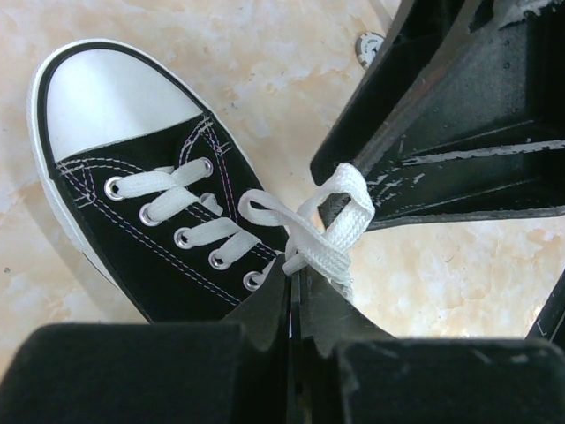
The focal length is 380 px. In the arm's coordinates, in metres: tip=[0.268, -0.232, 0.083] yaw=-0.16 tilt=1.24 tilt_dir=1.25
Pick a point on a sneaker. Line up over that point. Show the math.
Sneaker: at (146, 174)
Spot straight below the gripper: (297, 261)
Error right in the picture ≈ -0.058 m
Error up in the picture ≈ 0.034 m
Picture right, in the arm's axes = (cos(yaw), sin(yaw)) = (cos(-0.16), sin(-0.16)) = (0.987, -0.159)
Picture up, in the arm's axes = (-sin(yaw), cos(yaw)) = (0.159, 0.987)
Move = error right × picture right + error up × picture up = -0.058 × (0.987, -0.159) + 0.034 × (0.159, 0.987) = (-0.052, 0.043) m
Target = tip + move = (0.268, -0.232) + (-0.052, 0.043) = (0.216, -0.189) m
Distance to move = √((-0.052)² + 0.043²) = 0.067 m
Already lined up (within 0.02 m)? 0.067 ≥ 0.02, so no
